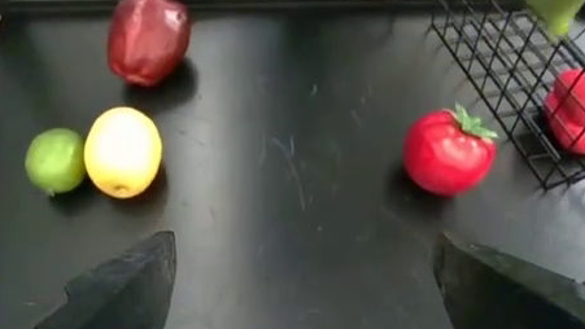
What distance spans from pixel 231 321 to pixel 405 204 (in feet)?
0.572

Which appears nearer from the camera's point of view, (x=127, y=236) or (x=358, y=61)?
(x=127, y=236)

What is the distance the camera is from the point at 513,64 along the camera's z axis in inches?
18.75

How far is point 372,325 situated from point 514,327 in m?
0.241

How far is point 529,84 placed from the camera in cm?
46.2

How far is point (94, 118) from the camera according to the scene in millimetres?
389

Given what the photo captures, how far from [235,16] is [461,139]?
0.296 meters

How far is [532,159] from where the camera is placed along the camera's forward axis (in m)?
0.404

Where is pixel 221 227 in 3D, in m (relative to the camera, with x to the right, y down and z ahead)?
(-0.058, 0.051, 0.337)

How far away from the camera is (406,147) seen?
14.05 inches

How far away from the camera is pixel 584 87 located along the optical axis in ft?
1.260

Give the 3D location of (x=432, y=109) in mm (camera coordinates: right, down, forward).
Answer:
(140, -55, 431)

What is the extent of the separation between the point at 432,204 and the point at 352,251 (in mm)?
87

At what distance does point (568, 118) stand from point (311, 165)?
23.8 cm

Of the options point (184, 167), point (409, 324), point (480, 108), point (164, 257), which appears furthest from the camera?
point (480, 108)

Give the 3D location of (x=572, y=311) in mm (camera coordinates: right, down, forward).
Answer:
(43, 23, 66)

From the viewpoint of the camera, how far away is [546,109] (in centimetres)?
42.0

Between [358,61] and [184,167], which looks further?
[358,61]

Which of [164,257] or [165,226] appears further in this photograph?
[165,226]

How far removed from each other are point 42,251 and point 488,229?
0.359 meters

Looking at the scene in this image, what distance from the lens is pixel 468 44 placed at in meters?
0.490

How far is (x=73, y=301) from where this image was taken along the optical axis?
0.066 m

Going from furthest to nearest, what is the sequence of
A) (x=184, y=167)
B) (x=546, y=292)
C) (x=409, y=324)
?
1. (x=184, y=167)
2. (x=409, y=324)
3. (x=546, y=292)
